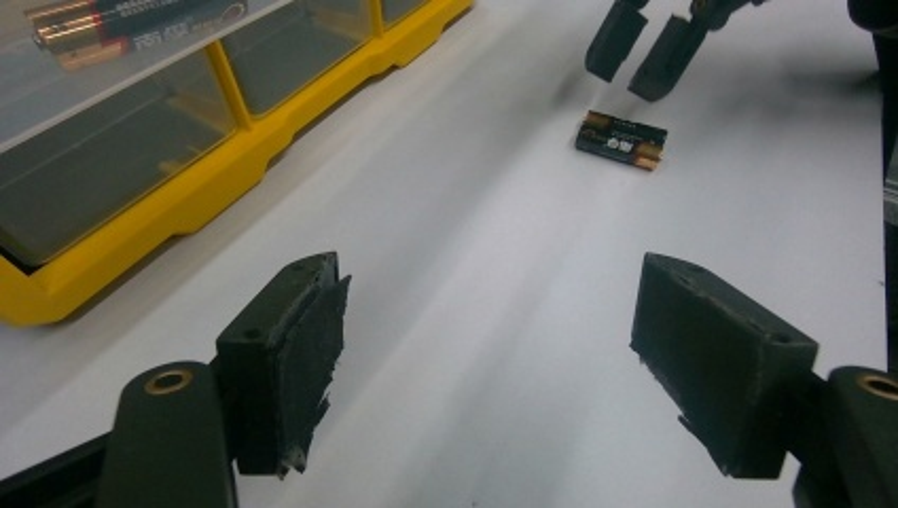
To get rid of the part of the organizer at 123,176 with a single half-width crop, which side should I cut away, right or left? left
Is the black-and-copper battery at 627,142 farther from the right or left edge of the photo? left
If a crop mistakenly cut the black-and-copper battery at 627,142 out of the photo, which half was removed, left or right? right
